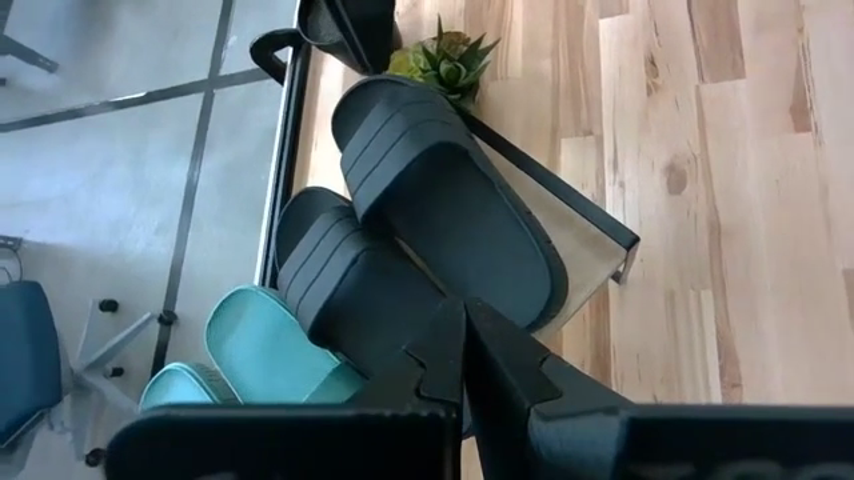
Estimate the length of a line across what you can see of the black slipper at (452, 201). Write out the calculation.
Real span ≈ 7.5 cm
Edges: (402, 240), (495, 170)
Span in the image = √((495 − 402)² + (240 − 170)²) = 116 px
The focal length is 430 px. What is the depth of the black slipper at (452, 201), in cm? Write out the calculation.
Depth = focal length × real span ÷ span in the image = 430 × 7.5 ÷ 116 = 27.8 cm
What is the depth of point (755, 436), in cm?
3.5
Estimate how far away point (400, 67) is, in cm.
49.2
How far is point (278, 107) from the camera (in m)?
1.940
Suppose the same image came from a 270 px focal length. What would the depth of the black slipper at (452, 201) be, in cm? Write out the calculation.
Depth = focal length × real span ÷ span in the image = 270 × 7.5 ÷ 116 = 17.5 cm
